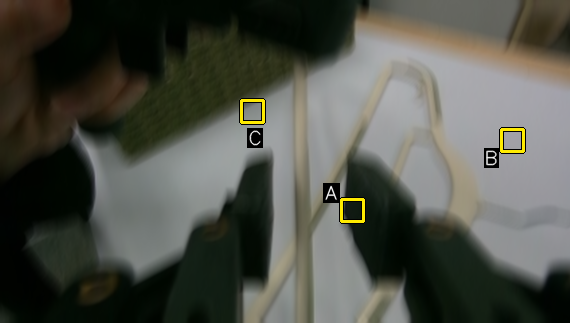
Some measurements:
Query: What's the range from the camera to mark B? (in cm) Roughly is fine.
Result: about 28 centimeters
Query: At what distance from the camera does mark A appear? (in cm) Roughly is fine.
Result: about 9 centimeters
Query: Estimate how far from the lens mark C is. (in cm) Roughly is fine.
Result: about 39 centimeters
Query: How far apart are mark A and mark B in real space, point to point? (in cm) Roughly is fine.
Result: about 28 centimeters
